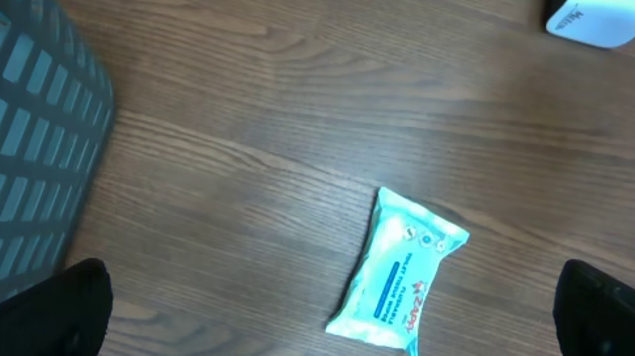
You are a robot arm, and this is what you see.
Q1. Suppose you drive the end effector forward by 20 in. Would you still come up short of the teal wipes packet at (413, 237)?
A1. No

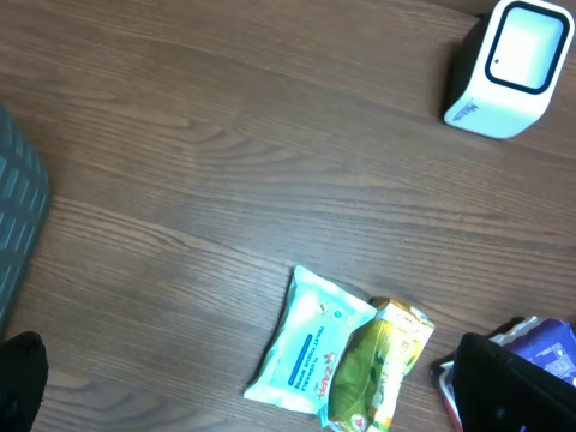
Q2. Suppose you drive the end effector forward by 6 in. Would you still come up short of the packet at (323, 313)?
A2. Yes

